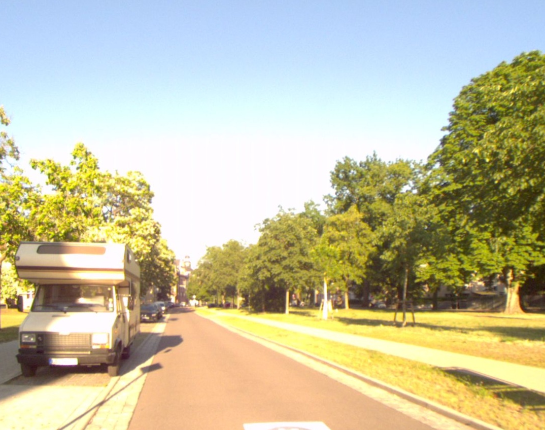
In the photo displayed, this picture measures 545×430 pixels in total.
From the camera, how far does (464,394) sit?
8.57 m

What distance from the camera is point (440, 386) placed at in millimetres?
9443

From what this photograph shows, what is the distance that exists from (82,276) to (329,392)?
555cm

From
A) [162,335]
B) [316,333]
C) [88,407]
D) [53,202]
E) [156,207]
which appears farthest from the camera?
[156,207]

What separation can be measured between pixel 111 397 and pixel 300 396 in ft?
12.0

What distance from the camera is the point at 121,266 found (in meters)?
9.02

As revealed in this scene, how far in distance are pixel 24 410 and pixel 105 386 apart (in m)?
2.25

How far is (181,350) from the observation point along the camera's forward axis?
14933 millimetres

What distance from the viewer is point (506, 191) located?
11.7 m

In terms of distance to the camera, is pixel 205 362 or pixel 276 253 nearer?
pixel 205 362

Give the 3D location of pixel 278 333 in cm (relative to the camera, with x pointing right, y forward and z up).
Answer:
(19, 2441, -641)

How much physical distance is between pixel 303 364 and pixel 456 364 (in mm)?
4113

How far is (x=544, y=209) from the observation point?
36.6ft

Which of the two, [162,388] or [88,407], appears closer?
[88,407]

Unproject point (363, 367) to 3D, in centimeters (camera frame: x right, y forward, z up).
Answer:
(237, 1208, -407)

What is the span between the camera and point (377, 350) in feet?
52.2

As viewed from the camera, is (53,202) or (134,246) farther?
(134,246)

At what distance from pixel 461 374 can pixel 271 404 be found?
5.33 meters

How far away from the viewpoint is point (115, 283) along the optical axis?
9.13 meters

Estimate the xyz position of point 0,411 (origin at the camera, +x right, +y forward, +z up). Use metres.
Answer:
(-4.11, 6.14, -2.89)

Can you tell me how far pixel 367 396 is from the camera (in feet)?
27.9

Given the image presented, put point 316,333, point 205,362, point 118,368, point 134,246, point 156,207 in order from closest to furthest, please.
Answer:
point 118,368, point 205,362, point 316,333, point 134,246, point 156,207

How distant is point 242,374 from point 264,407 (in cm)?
365
